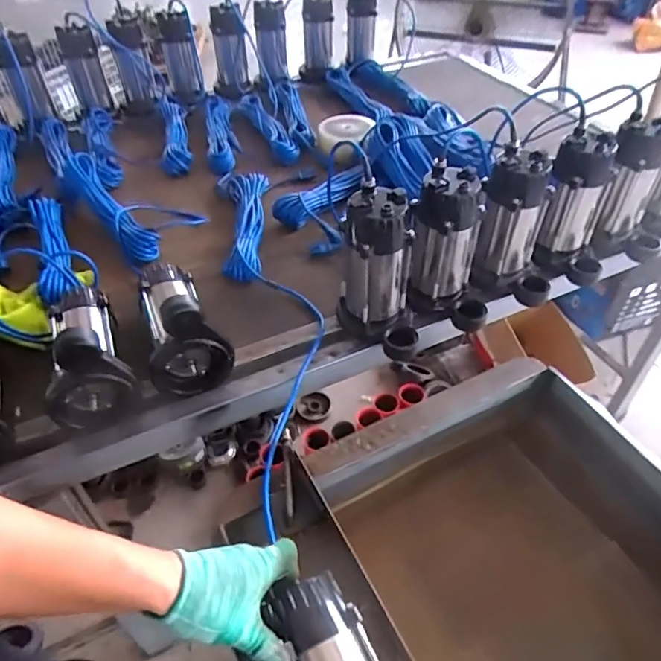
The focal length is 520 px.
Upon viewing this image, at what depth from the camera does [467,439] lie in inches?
33.88

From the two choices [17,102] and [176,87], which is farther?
[176,87]

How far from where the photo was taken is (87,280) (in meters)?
0.966

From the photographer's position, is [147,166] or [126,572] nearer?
[126,572]

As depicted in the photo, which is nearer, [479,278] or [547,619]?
[547,619]

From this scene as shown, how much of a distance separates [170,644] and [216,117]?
4.324 ft

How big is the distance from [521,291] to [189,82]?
1.266 meters

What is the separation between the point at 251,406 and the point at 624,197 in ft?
2.523

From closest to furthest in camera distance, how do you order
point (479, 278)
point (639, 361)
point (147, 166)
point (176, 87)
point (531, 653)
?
point (531, 653) → point (479, 278) → point (147, 166) → point (639, 361) → point (176, 87)

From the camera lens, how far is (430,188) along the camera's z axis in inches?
30.22

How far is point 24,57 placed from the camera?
1.240 m

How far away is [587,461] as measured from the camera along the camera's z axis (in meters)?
0.802

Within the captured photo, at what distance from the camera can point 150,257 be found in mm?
1011

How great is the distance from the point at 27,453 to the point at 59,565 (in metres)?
0.407

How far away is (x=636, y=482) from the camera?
0.760m

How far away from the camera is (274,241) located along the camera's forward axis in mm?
1081

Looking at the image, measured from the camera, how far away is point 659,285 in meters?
1.693

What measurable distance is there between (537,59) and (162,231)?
2.127 metres

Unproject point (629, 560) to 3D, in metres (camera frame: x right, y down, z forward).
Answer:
(0.427, 0.329, 0.738)

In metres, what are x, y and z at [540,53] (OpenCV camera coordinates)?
(0.953, -1.261, 2.350)

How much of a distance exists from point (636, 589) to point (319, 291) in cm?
70.5

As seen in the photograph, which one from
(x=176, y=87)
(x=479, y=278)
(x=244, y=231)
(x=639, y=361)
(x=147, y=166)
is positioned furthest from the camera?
(x=176, y=87)

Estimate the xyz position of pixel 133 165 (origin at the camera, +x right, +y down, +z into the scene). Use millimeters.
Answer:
(-466, -391, 1225)
